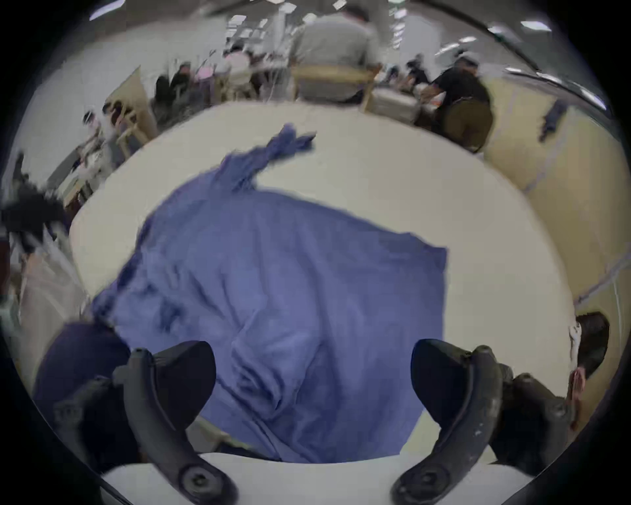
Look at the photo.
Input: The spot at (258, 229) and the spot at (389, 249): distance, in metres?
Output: 0.213m
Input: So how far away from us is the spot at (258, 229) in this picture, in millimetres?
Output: 289mm
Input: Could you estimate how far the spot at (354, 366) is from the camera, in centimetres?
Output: 18.4cm
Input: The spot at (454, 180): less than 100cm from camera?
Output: yep
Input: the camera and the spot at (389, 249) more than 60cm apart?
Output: nope
